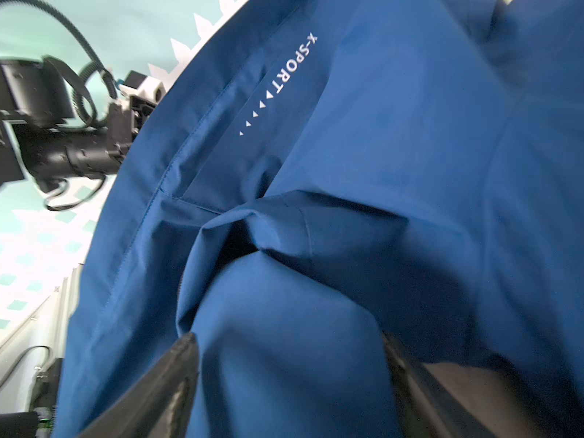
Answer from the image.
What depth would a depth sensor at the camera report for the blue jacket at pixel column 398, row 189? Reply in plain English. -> 11.2 cm from the camera.
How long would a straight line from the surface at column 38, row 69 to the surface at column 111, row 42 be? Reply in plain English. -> Just about 21.8 cm.
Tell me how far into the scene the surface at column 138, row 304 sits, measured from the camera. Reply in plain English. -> Maybe 18.1 cm.
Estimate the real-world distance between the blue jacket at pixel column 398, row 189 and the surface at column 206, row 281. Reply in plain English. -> About 10.0 cm.
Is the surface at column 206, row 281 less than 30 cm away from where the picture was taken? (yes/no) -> yes
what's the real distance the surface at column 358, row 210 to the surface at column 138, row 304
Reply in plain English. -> Just about 17.1 cm.
